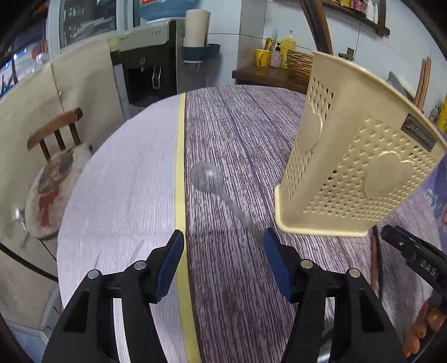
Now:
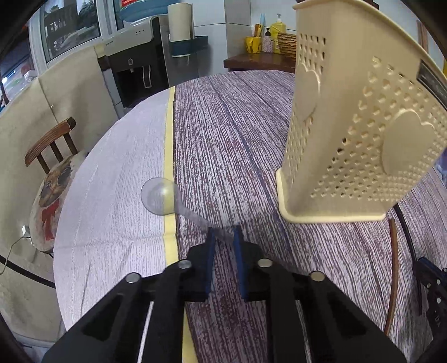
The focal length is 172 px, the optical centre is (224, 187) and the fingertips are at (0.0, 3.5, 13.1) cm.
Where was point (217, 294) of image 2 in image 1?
[219, 287]
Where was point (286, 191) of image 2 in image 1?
[282, 205]
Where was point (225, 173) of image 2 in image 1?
[231, 184]
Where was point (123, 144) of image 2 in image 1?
[135, 144]
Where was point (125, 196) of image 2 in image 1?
[137, 194]
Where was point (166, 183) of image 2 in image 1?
[177, 187]
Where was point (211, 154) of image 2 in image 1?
[219, 166]
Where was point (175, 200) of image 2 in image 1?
[186, 204]
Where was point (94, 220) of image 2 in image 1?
[105, 213]
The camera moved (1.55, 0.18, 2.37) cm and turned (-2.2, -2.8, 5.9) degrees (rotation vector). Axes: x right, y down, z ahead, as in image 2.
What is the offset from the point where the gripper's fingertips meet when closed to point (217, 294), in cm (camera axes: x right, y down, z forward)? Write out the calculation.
In image 1: (219, 287)
Lens distortion: too large to triangulate
Depth by eye: about 10.5 cm
Right of the camera: about -0.5 cm
Down from the camera: about 7.6 cm
Offset = (right, down, depth) - fingertips = (-0.5, 7.6, 10.5) - (0.0, 3.5, 13.1) = (-0.5, 4.1, -2.6) cm
Between the fingers? no
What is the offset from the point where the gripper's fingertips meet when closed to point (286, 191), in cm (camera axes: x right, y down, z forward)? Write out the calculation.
In image 1: (282, 205)
Lens distortion: small
Without the rotation = (282, 205) rotated by (2.2, 2.8, -5.9) degrees = (293, 192)
Disparity in x = 293 - 286 = 7 px, too small to triangulate
Depth by eye: about 13.7 cm
Right of the camera: about 5.2 cm
Down from the camera: about 0.4 cm
Offset = (right, down, depth) - fingertips = (5.2, 0.4, 13.7) - (0.0, 3.5, 13.1) = (5.2, -3.1, 0.6) cm
Between the fingers? no
